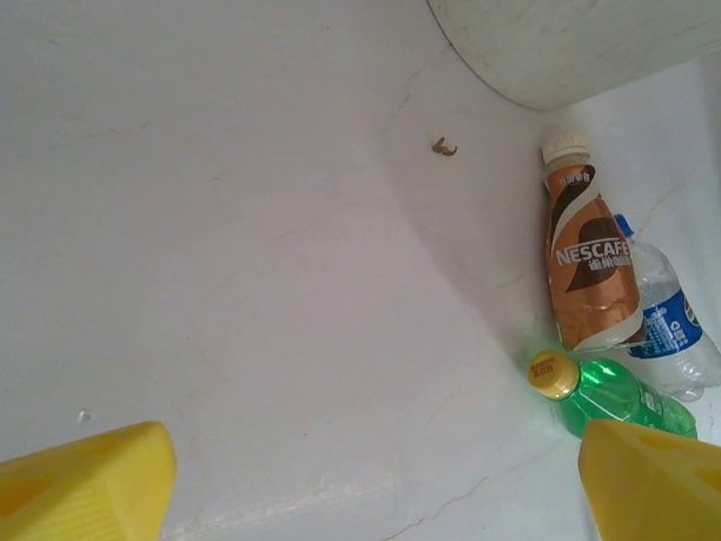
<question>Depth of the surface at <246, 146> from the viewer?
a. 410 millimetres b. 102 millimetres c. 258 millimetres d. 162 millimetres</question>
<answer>c</answer>
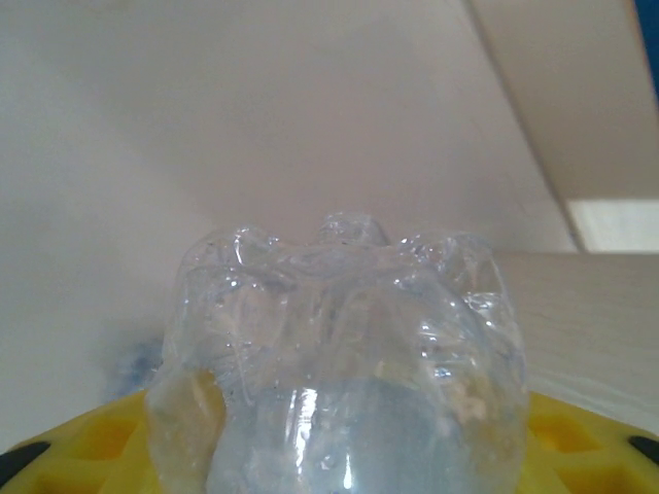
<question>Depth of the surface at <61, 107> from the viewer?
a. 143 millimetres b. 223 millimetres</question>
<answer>b</answer>
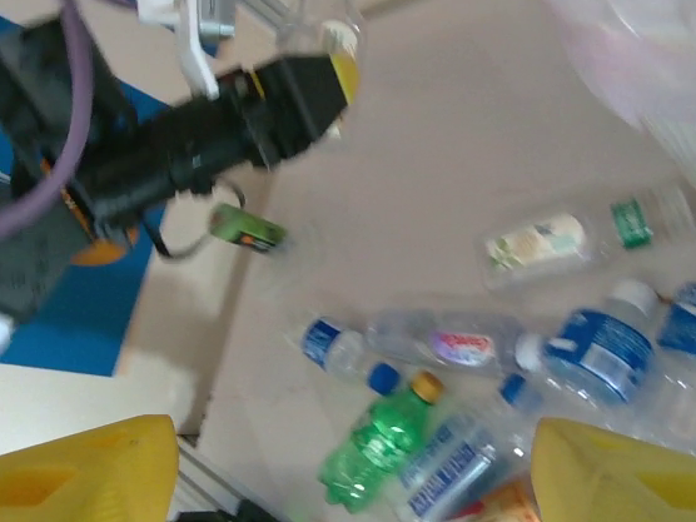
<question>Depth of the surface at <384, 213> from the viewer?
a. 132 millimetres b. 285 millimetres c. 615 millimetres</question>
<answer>c</answer>
